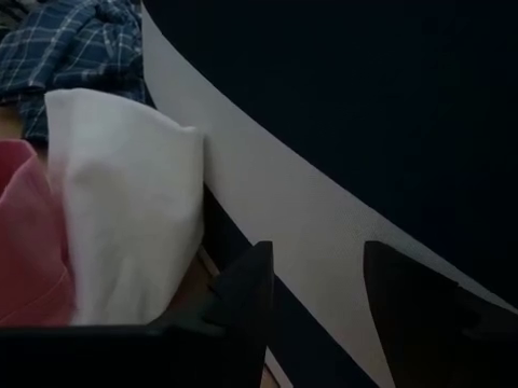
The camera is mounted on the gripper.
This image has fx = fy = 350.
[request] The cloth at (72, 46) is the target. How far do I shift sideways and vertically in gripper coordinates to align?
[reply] left: 24.8 cm and up: 7.5 cm
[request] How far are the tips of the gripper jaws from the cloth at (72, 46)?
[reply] 41.9 cm
